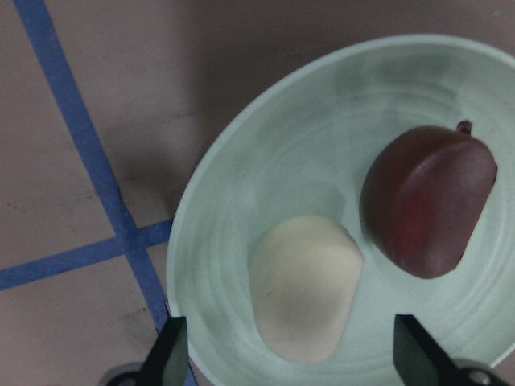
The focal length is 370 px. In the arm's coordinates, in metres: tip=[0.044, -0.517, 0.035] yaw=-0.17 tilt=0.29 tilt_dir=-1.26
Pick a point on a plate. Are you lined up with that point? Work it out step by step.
Plate: pixel (295, 156)
Spot straight below the gripper: (288, 327)
Offset right in the image ≈ 0.009 m
Offset up in the image ≈ 0.067 m
Image right, in the arm's axes = (cos(yaw), sin(yaw)) = (cos(-0.17), sin(-0.17)) = (0.986, -0.169)
Image up, in the arm's axes = (-sin(yaw), cos(yaw)) = (0.169, 0.986)
Move = offset right × image right + offset up × image up = 0.009 × (0.986, -0.169) + 0.067 × (0.169, 0.986) = (0.020, 0.065) m
Target = tip + move = (0.044, -0.517) + (0.020, 0.065) = (0.064, -0.452) m
Distance to move = √(0.020² + 0.065²) = 0.068 m
Lined up (within 0.02 m)? 0.068 ≥ 0.02, so no
